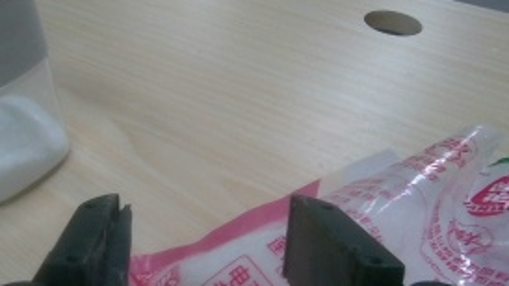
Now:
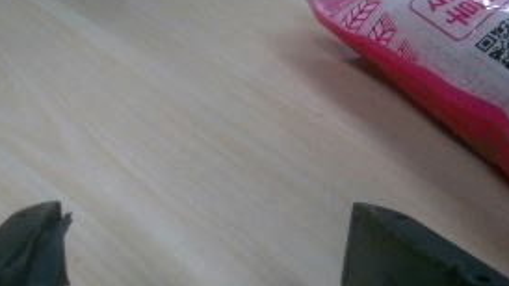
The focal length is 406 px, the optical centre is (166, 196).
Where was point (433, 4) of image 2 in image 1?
out of view
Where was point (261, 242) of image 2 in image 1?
out of view
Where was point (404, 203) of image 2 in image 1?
out of view
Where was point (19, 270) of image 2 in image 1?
on the gripper
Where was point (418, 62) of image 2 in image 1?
out of view
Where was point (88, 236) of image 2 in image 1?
out of view
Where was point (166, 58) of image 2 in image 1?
out of view
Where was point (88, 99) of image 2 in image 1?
out of view
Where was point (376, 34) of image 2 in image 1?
out of view
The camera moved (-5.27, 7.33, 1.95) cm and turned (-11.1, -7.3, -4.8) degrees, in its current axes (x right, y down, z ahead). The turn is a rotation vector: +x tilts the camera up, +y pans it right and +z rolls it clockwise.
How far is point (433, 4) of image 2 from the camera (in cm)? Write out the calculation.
Same point in image 1: out of view, so can't triangulate
Depth ≈ 13.1 cm
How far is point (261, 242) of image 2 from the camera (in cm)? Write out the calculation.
Same point in image 1: out of view, so can't triangulate
Depth ≈ 13.1 cm
